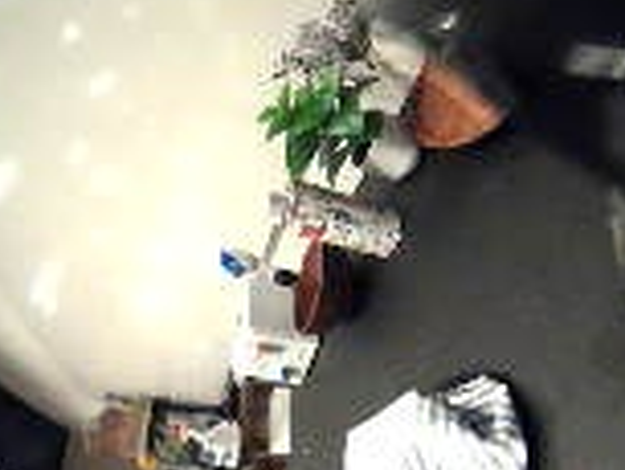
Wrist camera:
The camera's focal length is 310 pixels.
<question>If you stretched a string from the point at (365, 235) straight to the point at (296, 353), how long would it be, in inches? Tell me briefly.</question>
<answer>The distance from the point at (365, 235) to the point at (296, 353) is 15.3 in.</answer>
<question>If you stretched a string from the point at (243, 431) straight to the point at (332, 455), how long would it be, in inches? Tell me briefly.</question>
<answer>The distance from the point at (243, 431) to the point at (332, 455) is 40.0 in.</answer>
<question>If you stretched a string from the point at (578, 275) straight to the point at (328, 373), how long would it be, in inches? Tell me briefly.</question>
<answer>The distance from the point at (578, 275) to the point at (328, 373) is 20.6 in.</answer>
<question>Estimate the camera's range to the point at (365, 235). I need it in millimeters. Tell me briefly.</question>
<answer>From the viewpoint of this photo, the point at (365, 235) is 452 mm away.</answer>
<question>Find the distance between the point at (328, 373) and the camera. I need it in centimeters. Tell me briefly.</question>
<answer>In this image, the depth of the point at (328, 373) is roughly 60.2 cm.</answer>
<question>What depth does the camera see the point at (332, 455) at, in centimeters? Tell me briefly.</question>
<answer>The estimated depth of the point at (332, 455) from the camera is 48.3 cm.</answer>
